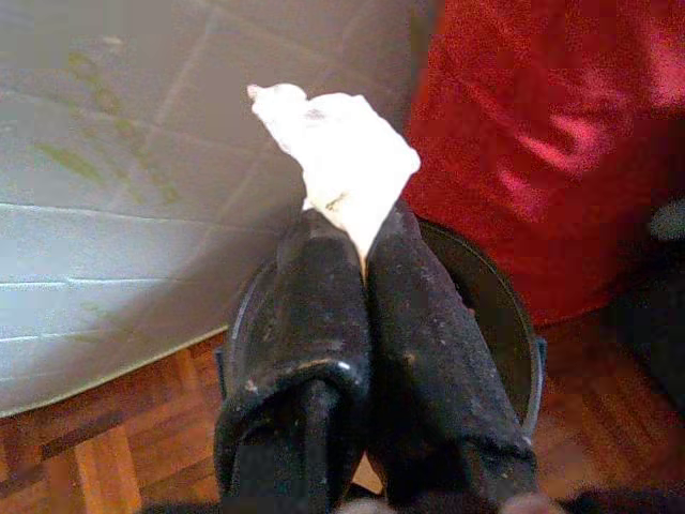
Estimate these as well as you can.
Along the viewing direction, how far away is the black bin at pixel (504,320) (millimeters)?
Approximately 433 millimeters.

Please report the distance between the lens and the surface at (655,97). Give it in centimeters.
Roughly 26.5 centimeters from the viewpoint.

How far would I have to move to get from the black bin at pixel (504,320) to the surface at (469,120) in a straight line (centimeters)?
Approximately 21.7 centimeters.

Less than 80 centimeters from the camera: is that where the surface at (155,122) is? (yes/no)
yes

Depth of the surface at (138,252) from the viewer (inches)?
Depth: 17.3 inches.

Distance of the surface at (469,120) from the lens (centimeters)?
Its depth is about 30.9 centimeters.

